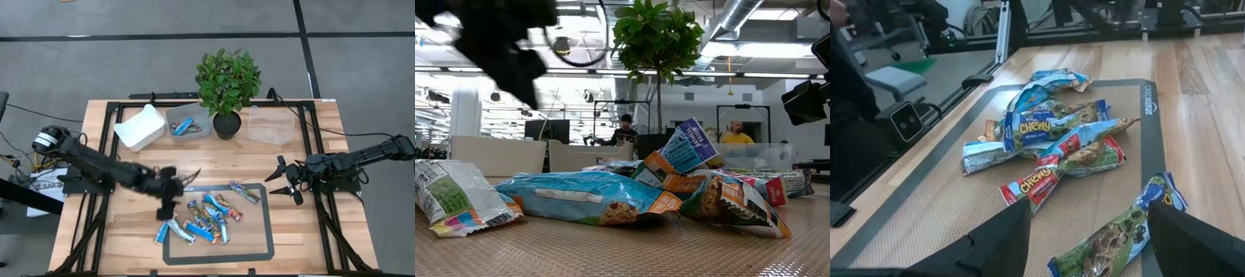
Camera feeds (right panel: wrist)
| lens-to-lone bar at column 1120, row 243 distance | 0.203 metres. |
| the lone bar at column 1120, row 243 L/R of the fingertips | Right. |
